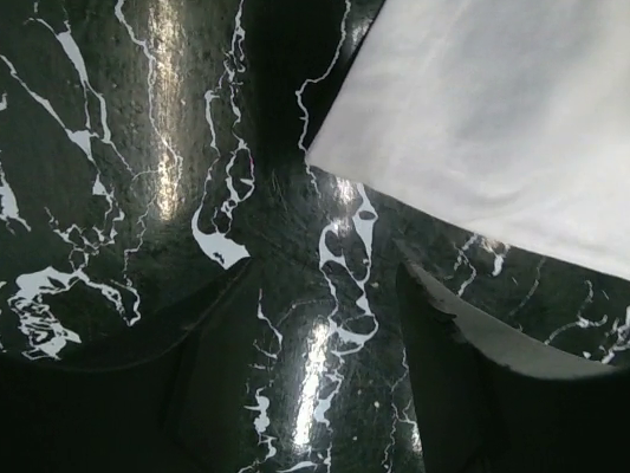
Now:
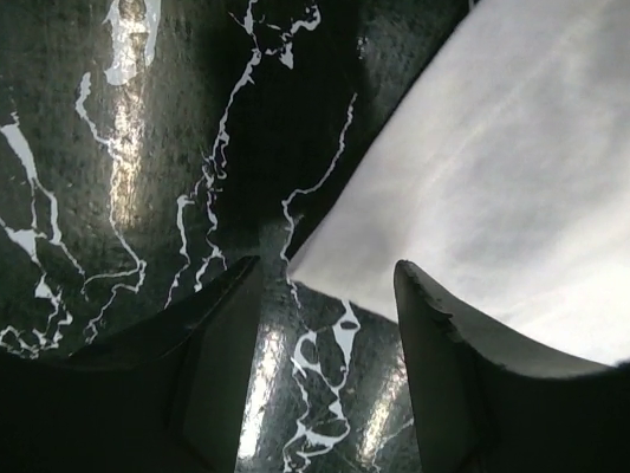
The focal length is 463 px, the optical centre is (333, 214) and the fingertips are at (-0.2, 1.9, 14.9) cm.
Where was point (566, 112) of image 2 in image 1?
out of view
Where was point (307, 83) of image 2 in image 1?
out of view
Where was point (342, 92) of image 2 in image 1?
out of view
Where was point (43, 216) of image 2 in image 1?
[94, 117]
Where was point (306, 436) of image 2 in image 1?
[338, 334]
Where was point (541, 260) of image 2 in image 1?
[536, 125]
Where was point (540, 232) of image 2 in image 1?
[531, 96]
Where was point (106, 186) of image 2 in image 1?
[145, 85]
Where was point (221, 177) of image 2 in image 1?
[241, 71]
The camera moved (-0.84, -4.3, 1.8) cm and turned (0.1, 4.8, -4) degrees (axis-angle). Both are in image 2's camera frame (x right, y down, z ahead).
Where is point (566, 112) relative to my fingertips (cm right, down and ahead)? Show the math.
In image 1: out of view, so can't triangulate
Depth by eye ≈ 14.4 cm
Right of the camera = (x − centre x) × depth / focal length = (566 − 333) × 14.4 / 463 = 7.2 cm
Down from the camera = (y − centre y) × depth / focal length = (112 − 214) × 14.4 / 463 = -3.2 cm
Offset = (right, down, depth) − fingertips = (7.2, -3.2, 14.4) − (-0.2, 1.9, 14.9) = (7.4, -5.1, -0.5) cm
Between the fingers? no
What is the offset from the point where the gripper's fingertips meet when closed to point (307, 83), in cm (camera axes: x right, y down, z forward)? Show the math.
In image 1: out of view, so can't triangulate
Depth by eye ≈ 13.6 cm
Right of the camera = (x − centre x) × depth / focal length = (307 − 333) × 13.6 / 463 = -0.8 cm
Down from the camera = (y − centre y) × depth / focal length = (83 − 214) × 13.6 / 463 = -3.8 cm
Offset = (right, down, depth) − fingertips = (-0.8, -3.8, 13.6) − (-0.2, 1.9, 14.9) = (-0.6, -5.7, -1.3) cm
Between the fingers? no
